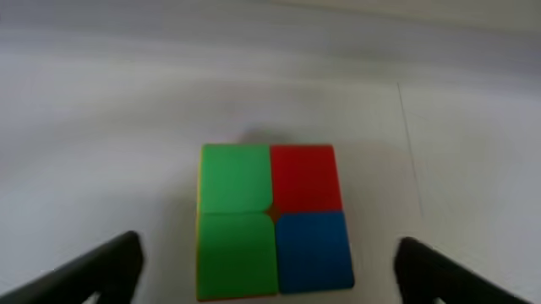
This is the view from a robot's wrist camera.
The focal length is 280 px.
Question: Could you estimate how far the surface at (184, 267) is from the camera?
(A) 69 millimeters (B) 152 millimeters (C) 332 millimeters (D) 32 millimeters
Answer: (B)

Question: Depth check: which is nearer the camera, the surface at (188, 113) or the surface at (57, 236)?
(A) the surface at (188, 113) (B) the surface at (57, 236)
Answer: (B)

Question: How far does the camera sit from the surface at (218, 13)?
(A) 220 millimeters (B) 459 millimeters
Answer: (A)

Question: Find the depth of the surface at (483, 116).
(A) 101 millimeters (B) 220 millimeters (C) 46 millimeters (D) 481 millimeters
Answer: (B)

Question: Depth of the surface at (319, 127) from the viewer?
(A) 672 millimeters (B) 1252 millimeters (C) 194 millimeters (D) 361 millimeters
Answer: (C)

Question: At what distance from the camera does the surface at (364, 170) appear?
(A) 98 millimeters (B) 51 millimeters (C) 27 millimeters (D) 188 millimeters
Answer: (D)

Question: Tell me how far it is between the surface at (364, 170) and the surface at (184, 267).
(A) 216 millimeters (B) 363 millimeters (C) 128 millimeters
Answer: (C)

